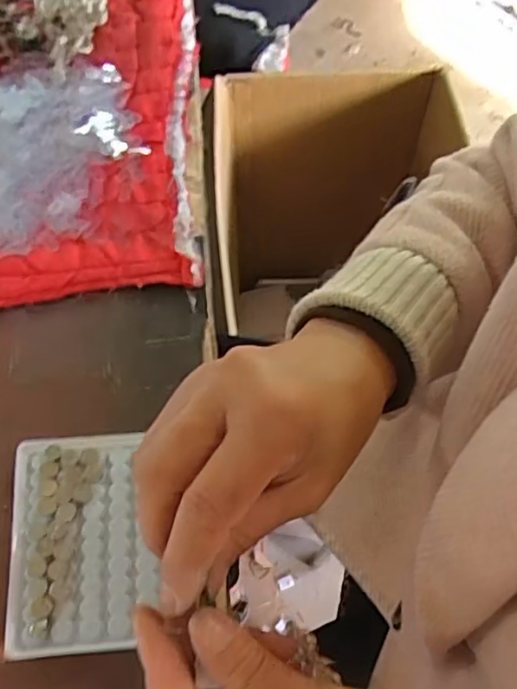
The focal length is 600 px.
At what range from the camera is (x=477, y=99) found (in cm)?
173.4

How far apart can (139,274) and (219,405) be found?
0.25 metres

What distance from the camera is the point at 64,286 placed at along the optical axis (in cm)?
44.0

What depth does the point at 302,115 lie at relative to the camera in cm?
94.2

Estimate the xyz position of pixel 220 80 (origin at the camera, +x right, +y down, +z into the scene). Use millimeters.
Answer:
(-48, -333, 894)

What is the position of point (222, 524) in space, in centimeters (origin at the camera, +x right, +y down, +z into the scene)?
(-1.2, 6.3, 19.5)

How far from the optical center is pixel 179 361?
41.1cm

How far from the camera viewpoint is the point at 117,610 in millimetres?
323

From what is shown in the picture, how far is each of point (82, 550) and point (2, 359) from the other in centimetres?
14.5

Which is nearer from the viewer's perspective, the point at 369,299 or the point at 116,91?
the point at 369,299

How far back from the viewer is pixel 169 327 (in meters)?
0.42

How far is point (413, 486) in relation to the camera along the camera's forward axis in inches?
16.32

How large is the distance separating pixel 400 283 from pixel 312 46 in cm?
163.2

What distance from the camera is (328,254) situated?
1.20 metres

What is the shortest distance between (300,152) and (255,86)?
0.439 ft

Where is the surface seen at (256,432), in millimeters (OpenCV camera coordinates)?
(0, 32, 201)

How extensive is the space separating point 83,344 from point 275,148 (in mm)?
647

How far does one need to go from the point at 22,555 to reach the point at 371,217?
931 mm

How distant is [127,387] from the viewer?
398 mm
